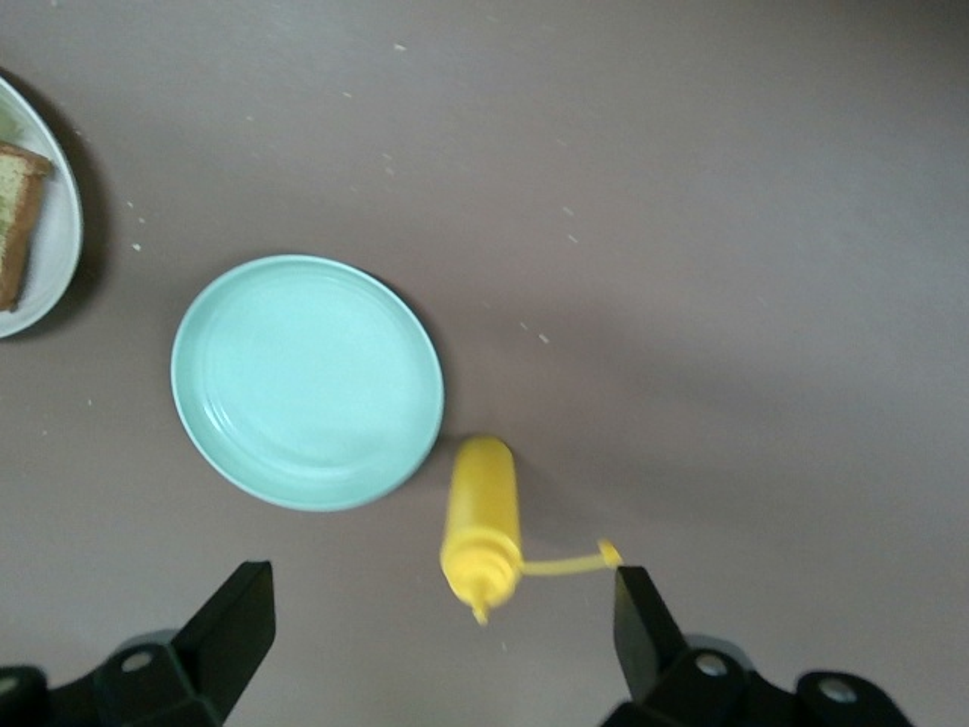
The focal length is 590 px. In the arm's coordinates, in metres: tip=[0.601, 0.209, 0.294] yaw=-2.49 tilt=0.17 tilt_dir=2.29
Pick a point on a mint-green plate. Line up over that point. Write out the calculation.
Mint-green plate: at (308, 385)
Spot straight below the gripper: (465, 336)
Error right in the image ≈ -0.123 m
Error up in the image ≈ -0.036 m
Image right, in the arm's axes = (cos(yaw), sin(yaw)) = (cos(-2.49), sin(-2.49)) = (-0.795, -0.606)
Image up, in the arm's axes = (-sin(yaw), cos(yaw)) = (0.606, -0.795)
Move = error right × image right + error up × image up = -0.123 × (-0.795, -0.606) + (-0.036) × (0.606, -0.795) = (0.076, 0.103) m
Goal = tip + move = (0.601, 0.209) + (0.076, 0.103) = (0.677, 0.312) m
Length of the move = √(0.076² + 0.103²) = 0.128 m
Already lined up (within 0.02 m)? 0.128 ≥ 0.02, so no
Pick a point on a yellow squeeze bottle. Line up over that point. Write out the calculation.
Yellow squeeze bottle: at (482, 564)
Spot straight below the gripper: (465, 336)
Error right in the image ≈ 0.009 m
Error up in the image ≈ -0.096 m
Image right, in the arm's axes = (cos(yaw), sin(yaw)) = (cos(-2.49), sin(-2.49)) = (-0.795, -0.606)
Image up, in the arm's axes = (-sin(yaw), cos(yaw)) = (0.606, -0.795)
Move = error right × image right + error up × image up = 0.009 × (-0.795, -0.606) + (-0.096) × (0.606, -0.795) = (-0.065, 0.071) m
Goal = tip + move = (0.601, 0.209) + (-0.065, 0.071) = (0.536, 0.280) m
Length of the move = √((-0.065)² + 0.071²) = 0.096 m
Already lined up (within 0.02 m)? 0.096 ≥ 0.02, so no
